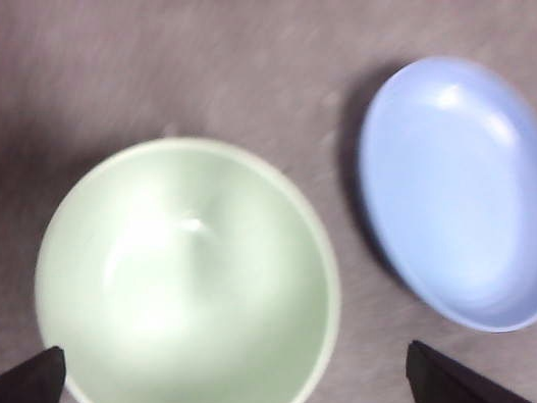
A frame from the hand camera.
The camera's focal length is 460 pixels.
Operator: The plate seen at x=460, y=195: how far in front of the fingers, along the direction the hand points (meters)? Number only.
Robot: 0.231
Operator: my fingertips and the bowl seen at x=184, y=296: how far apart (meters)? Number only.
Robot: 0.133
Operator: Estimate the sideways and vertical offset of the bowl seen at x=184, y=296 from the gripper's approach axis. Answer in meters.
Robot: left by 0.030 and down by 0.044
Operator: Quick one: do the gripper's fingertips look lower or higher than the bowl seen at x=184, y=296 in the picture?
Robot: lower
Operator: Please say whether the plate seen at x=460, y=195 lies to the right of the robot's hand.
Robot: yes
